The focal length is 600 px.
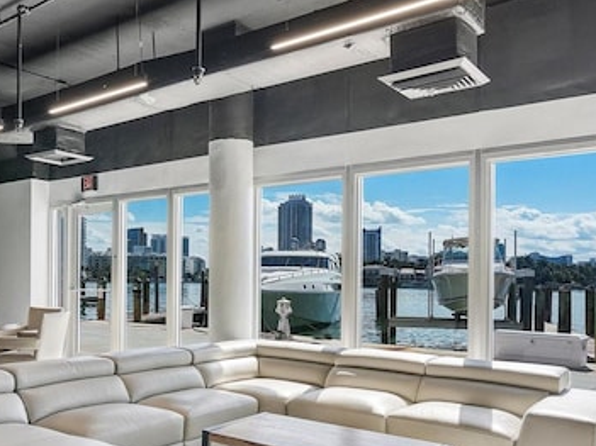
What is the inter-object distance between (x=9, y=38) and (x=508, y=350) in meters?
5.84

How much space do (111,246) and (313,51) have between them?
15.4ft

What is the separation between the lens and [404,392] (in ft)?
15.9

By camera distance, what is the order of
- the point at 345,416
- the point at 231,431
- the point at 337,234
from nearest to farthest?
the point at 231,431
the point at 345,416
the point at 337,234

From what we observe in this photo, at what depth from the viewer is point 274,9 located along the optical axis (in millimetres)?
5600

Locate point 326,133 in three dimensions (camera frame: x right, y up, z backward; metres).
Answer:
(0.28, 0.91, -6.26)

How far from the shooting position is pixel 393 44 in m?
4.34

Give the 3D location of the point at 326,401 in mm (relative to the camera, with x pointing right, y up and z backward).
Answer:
(221, -1401, -4625)

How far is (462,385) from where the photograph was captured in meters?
4.66

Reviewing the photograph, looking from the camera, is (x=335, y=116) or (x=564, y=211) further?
(x=335, y=116)

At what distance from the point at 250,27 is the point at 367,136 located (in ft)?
5.05

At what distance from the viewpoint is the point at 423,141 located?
5691 millimetres

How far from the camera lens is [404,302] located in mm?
5919

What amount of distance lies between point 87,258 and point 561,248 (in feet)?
21.5

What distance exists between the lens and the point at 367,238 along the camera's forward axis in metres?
6.19

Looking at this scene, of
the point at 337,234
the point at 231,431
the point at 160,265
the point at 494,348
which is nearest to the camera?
the point at 231,431

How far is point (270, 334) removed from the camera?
6.91 metres

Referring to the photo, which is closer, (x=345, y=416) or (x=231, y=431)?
(x=231, y=431)

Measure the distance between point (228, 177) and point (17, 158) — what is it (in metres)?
4.43

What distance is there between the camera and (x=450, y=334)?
5601 millimetres

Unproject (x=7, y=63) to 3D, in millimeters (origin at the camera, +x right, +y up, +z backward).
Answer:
(-3417, 1868, -6910)

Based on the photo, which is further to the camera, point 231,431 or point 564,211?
point 564,211

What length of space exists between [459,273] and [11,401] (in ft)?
12.8
